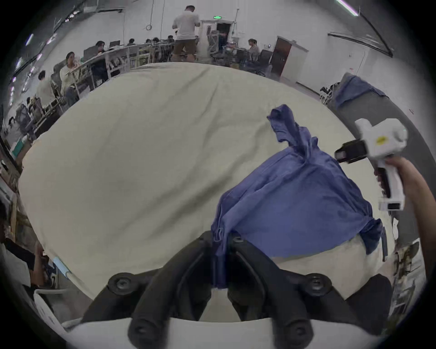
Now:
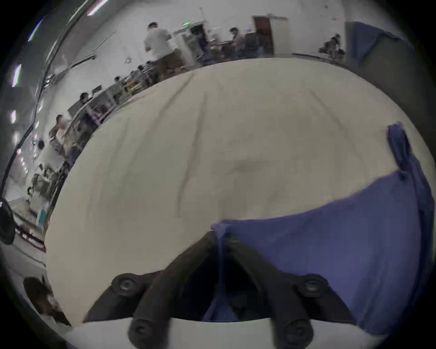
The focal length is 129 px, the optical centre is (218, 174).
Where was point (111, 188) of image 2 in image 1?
[154, 106]
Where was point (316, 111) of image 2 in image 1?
[270, 111]
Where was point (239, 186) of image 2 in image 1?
[226, 117]
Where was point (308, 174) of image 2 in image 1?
[253, 123]
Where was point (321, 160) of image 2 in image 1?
[260, 122]
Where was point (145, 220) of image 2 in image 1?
[183, 117]
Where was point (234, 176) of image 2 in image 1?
[225, 115]
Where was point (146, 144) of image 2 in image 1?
[180, 95]
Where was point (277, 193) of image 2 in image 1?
[239, 122]
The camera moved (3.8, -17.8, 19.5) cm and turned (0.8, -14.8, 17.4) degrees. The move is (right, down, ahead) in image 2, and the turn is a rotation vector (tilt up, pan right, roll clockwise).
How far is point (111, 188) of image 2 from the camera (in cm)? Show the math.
In image 1: (154, 106)
Lens distortion: too large to triangulate
Depth: about 18.5 cm
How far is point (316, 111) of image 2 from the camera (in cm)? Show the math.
In image 1: (270, 111)
Lens distortion: too large to triangulate
Depth: about 17.0 cm
